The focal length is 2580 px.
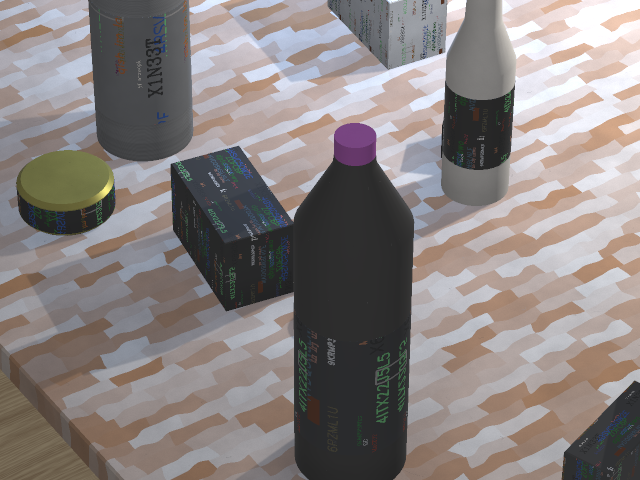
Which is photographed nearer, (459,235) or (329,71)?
(459,235)

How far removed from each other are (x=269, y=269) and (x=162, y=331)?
103mm

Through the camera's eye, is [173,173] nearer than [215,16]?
Yes

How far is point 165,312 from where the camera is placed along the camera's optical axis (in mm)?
2154

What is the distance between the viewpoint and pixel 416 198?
7.467 feet

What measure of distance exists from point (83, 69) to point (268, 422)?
51.8 cm

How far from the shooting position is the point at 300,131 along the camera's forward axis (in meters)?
2.353

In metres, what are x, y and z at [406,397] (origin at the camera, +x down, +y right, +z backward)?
(0.120, 0.066, -1.967)

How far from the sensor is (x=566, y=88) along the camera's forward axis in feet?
7.895

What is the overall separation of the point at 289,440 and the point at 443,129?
0.359m

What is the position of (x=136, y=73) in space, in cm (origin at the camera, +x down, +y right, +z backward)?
(-14.6, -16.1, -225.6)

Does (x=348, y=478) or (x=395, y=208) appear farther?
(x=348, y=478)

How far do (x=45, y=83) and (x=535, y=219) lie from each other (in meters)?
0.489

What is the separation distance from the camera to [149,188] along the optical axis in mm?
2286

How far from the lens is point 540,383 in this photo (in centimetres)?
208.7

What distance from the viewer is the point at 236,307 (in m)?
2.157

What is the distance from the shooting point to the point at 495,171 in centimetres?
224.9
